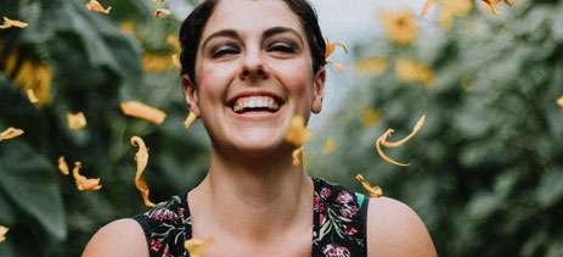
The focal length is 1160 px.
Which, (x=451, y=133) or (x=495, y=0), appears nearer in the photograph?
(x=495, y=0)

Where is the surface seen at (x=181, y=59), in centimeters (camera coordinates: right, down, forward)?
(-14, -10, 168)

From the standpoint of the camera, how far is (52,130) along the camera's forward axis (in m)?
3.24

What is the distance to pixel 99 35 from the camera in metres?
2.71

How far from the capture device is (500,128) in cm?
423

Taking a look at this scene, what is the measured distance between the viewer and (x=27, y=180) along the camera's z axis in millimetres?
2454

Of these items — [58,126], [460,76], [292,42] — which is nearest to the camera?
[292,42]

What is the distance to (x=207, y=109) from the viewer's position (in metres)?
1.57

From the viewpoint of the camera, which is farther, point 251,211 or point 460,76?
point 460,76

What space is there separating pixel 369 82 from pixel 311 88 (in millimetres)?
4861

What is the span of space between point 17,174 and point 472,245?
9.25 feet

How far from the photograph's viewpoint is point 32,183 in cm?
245

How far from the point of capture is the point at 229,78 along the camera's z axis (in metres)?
1.55

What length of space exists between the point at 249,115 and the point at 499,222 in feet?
10.7

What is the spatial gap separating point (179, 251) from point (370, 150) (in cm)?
488

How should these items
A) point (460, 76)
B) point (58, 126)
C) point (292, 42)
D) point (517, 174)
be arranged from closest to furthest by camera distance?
point (292, 42)
point (58, 126)
point (517, 174)
point (460, 76)

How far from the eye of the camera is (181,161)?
3.86 m

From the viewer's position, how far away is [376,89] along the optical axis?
20.6ft

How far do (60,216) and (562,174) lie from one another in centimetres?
173

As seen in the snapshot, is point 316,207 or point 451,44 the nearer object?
point 316,207

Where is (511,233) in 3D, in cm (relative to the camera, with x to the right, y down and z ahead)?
(86, 39, 435)

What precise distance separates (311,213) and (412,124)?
4110 mm

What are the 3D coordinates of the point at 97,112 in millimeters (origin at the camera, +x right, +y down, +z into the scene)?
(-577, -50, 3635)
